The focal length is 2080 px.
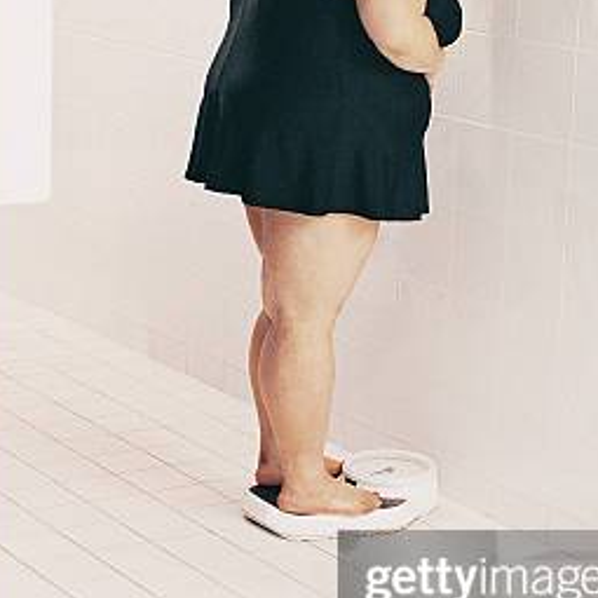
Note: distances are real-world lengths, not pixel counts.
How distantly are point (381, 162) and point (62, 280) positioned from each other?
2.27m

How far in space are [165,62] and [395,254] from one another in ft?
3.87

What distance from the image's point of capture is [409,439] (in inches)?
200

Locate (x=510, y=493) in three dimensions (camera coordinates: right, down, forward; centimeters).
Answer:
(48, 44, 475)

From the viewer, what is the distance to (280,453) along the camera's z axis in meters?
4.73

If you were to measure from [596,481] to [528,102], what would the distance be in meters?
0.84

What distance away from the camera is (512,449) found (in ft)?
15.5

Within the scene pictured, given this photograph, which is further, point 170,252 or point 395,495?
point 170,252

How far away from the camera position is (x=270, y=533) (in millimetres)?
4675

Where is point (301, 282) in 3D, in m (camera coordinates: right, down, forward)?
(0.00, -0.04, 4.59)

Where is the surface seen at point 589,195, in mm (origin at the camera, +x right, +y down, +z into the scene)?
(611, -217, 4418)

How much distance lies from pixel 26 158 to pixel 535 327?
217cm

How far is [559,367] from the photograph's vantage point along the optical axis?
456 cm

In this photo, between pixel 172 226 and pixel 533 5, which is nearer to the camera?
pixel 533 5

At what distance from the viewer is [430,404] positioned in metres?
4.98

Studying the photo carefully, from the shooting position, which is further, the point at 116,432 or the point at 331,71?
the point at 116,432

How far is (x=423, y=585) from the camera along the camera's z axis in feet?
14.4

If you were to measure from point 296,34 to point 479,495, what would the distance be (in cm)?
118

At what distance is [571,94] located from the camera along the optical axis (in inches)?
175

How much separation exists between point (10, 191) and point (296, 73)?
1.91 meters

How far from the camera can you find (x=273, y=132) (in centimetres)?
448
